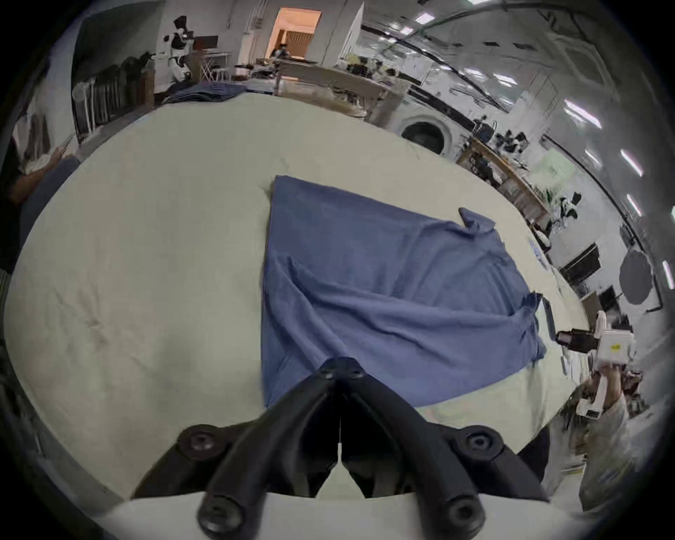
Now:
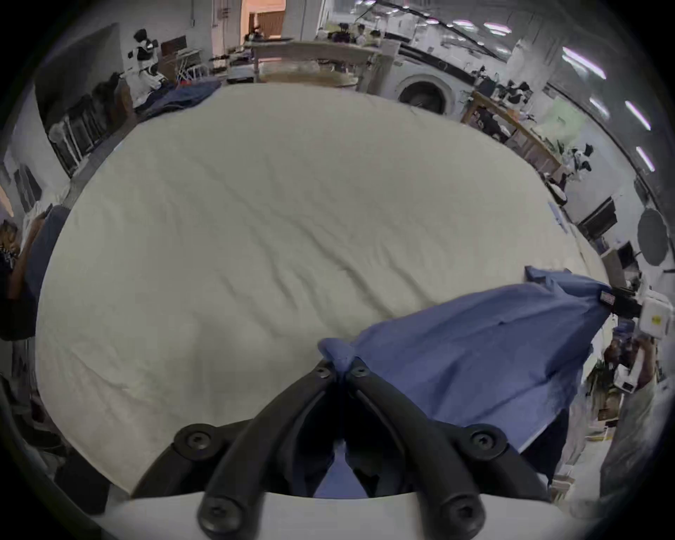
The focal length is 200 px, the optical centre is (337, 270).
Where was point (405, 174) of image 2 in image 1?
[402, 193]
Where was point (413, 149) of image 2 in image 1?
[410, 176]
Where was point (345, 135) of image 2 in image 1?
[354, 153]
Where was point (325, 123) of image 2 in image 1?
[337, 140]
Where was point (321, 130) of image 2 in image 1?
[334, 146]
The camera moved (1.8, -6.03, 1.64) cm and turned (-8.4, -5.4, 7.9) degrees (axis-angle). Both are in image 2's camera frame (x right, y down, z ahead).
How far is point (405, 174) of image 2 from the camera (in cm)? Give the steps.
In image 1: (402, 193)
Lens distortion: too large to triangulate
Depth: about 35.1 cm
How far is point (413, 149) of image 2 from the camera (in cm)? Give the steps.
In image 1: (410, 176)
Lens distortion: too large to triangulate
Depth: about 40.9 cm
